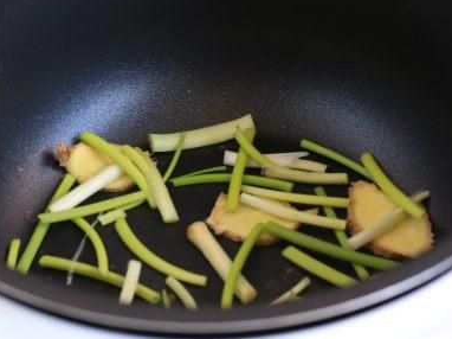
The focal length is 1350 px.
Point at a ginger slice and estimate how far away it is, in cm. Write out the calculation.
Location: (245, 221)
Edge pixels: (206, 219), (316, 213)
Span in the image = √((316 − 206)² + (219 − 213)²) = 110 px
Physical span ≈ 4.1 cm
Distance = focal length × physical span / span in the image = 1350 × 4.1 / 110 = 50.3 cm
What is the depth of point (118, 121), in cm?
54.6
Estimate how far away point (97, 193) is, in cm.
52.3
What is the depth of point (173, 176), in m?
0.528
